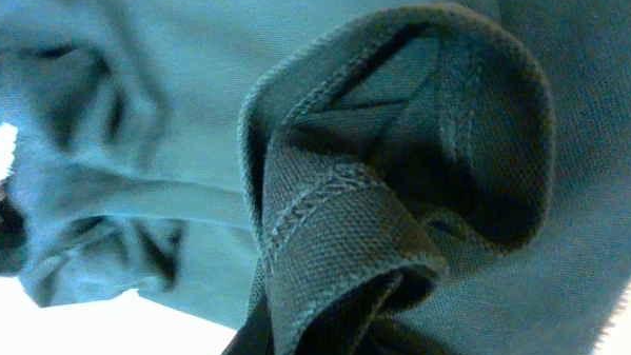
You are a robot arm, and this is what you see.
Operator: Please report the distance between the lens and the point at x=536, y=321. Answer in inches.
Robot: 6.0 in
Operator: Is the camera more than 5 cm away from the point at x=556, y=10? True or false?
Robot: true
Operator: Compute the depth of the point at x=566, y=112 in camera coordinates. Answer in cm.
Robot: 12.8 cm
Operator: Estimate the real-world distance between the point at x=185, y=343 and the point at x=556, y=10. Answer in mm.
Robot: 301 mm
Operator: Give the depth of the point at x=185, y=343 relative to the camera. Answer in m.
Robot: 0.263 m
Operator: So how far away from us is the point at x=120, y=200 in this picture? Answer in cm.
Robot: 18.0 cm
